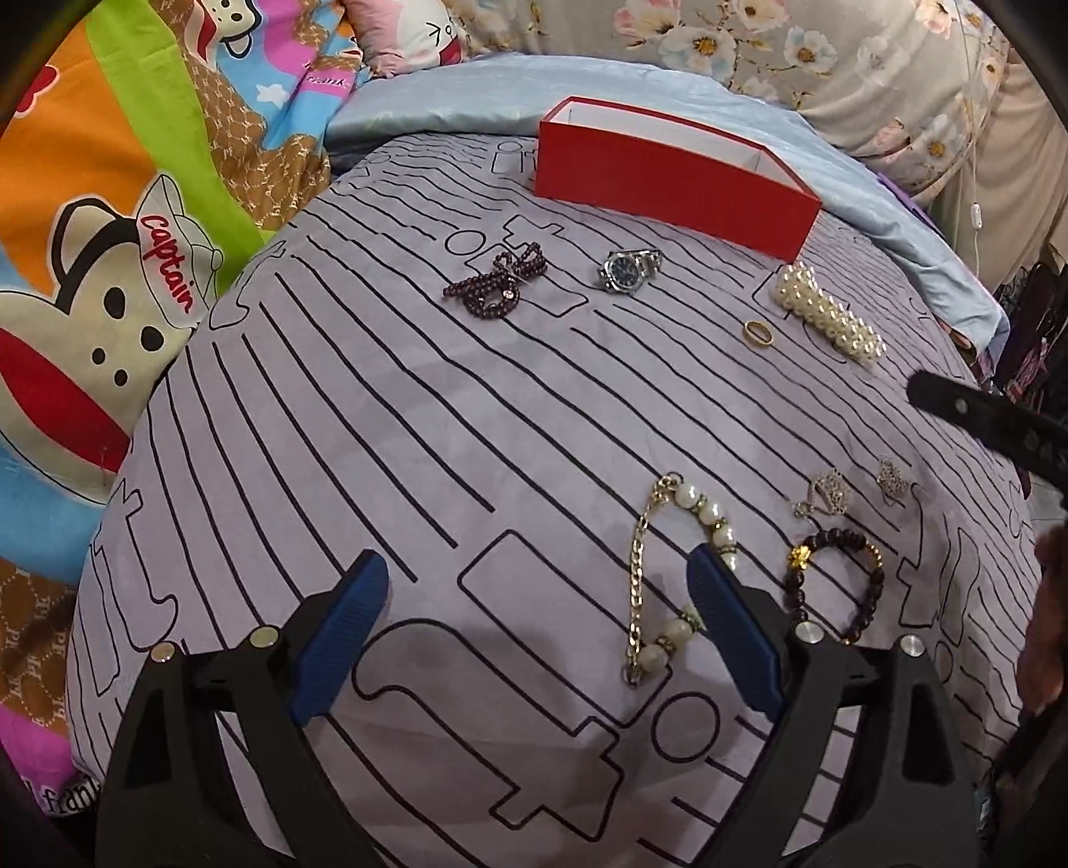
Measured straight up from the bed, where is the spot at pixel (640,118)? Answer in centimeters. 4.9 centimeters.
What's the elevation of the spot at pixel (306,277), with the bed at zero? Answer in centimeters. 0.0 centimeters.
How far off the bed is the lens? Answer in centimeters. 13.8 centimeters.
